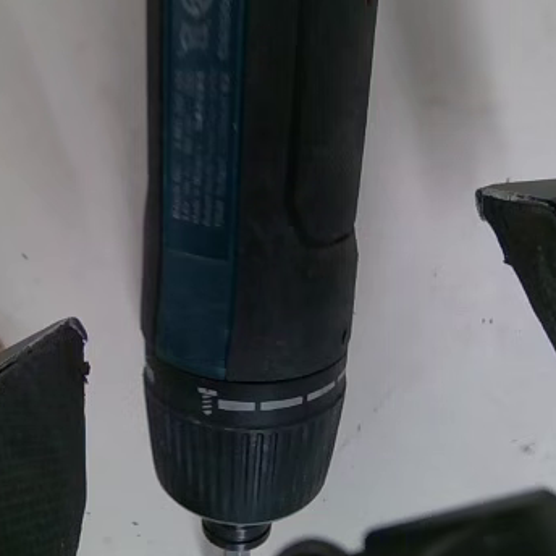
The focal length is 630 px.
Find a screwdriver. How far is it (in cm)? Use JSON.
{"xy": [251, 155], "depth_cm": 9.6}
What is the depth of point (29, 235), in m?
0.15
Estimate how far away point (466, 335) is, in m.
0.13
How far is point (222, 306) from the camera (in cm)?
10.3
